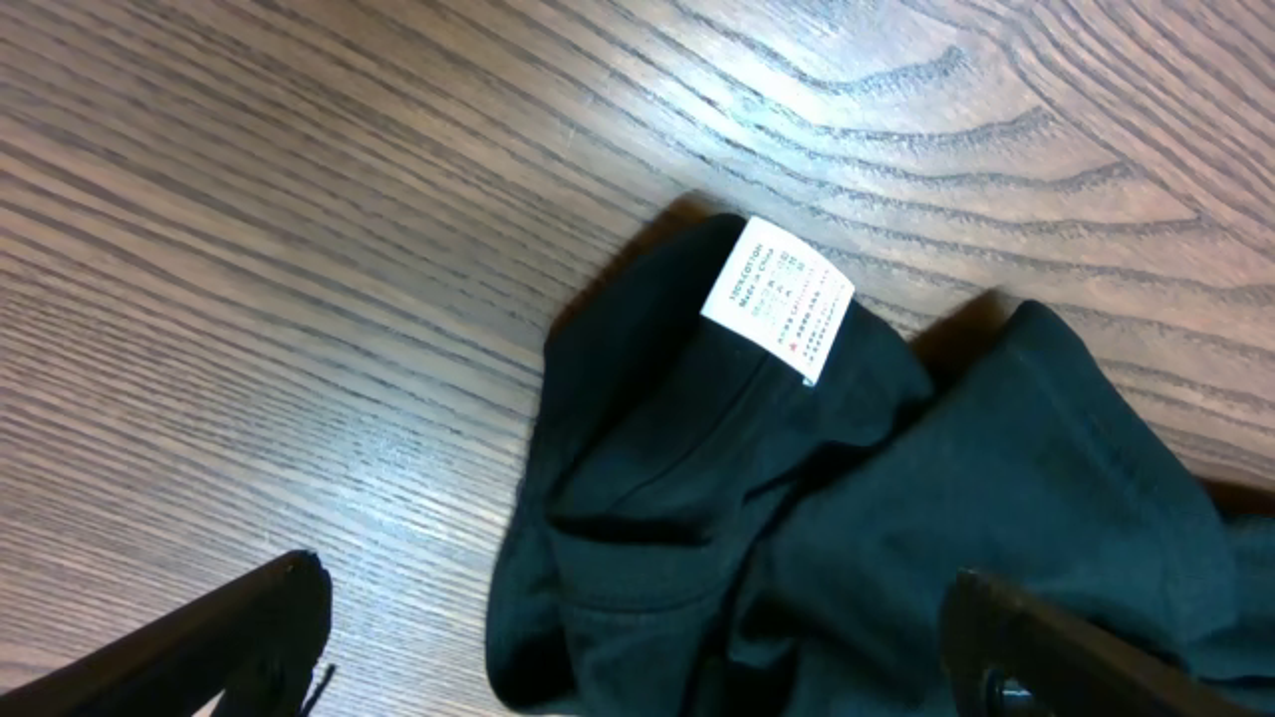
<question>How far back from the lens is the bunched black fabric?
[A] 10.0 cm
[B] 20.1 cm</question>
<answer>[B]</answer>
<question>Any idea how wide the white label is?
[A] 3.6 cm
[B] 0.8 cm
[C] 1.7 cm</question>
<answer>[A]</answer>
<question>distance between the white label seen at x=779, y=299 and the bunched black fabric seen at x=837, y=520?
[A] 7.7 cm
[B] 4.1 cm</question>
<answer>[A]</answer>
